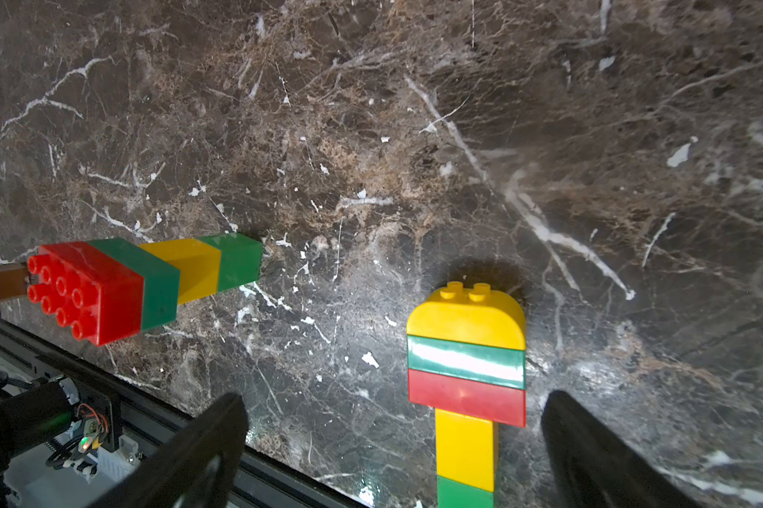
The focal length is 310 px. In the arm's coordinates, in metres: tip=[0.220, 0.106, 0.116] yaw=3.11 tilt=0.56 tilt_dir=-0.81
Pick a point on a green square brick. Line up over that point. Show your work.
Green square brick: pixel (159, 274)
Where the gripper would land: (456, 321)
Offset right in the image ≈ -0.159 m
Offset up in the image ≈ 0.019 m
Image right, in the arm's axes = (cos(yaw), sin(yaw)) = (cos(3.11), sin(3.11)) = (-1.000, 0.032)
Image up, in the arm's axes = (-sin(yaw), cos(yaw)) = (-0.032, -1.000)
Move = offset right × image right + offset up × image up = -0.159 × (-1.000, 0.032) + 0.019 × (-0.032, -1.000) = (0.158, -0.024) m
Target = tip + move = (0.220, 0.106) + (0.158, -0.024) = (0.378, 0.082) m
Length of the move = √(0.158² + (-0.024)²) = 0.160 m
Lined up already (within 0.02 m)? 0.160 ≥ 0.02, so no
